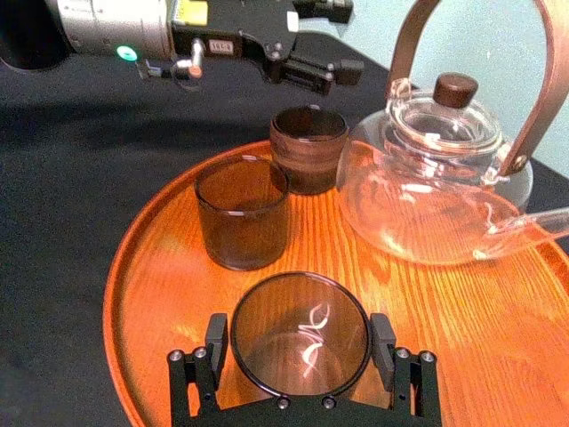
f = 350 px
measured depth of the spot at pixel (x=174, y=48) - 27.5 centimeters
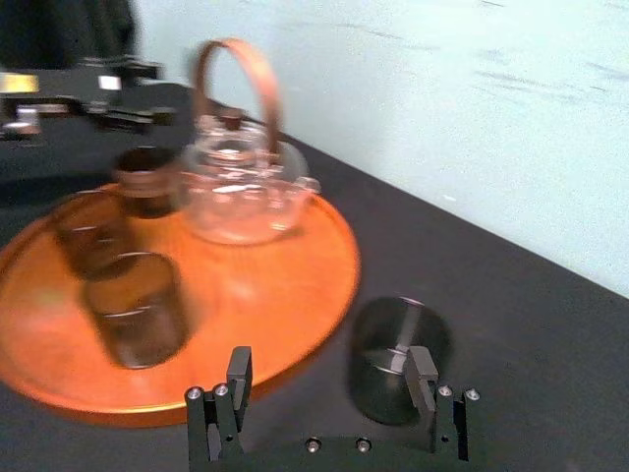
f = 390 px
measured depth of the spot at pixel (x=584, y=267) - 38.9 centimeters
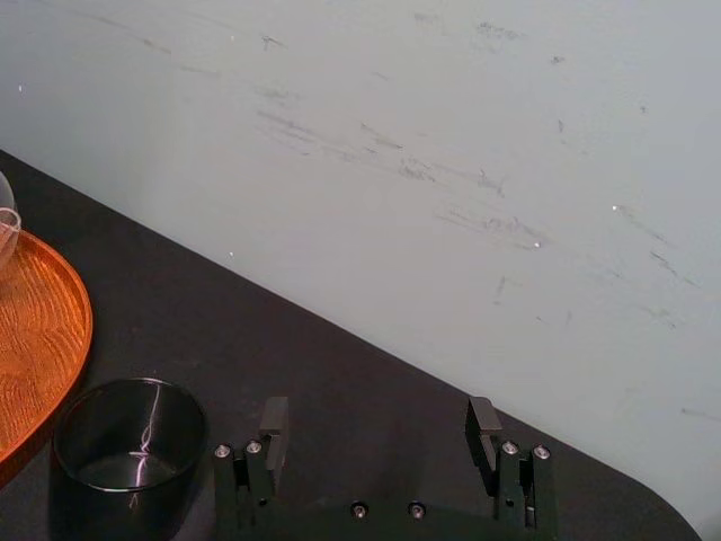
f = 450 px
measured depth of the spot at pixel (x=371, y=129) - 37.7 centimeters
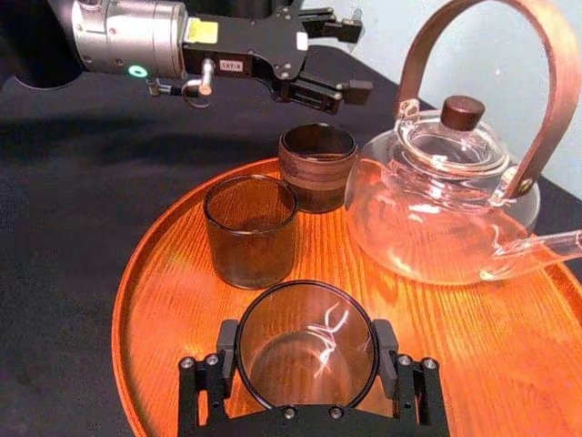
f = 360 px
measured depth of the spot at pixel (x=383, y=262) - 27.2 centimeters
